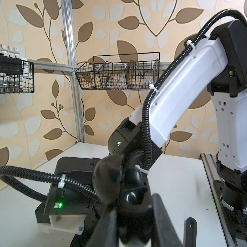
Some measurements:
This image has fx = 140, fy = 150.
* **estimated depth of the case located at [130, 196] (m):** 0.08
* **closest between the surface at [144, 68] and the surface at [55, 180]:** surface at [55, 180]
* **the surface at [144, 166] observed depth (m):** 0.19
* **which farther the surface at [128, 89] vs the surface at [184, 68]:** surface at [128, 89]
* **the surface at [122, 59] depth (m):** 0.71
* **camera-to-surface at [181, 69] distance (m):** 0.22
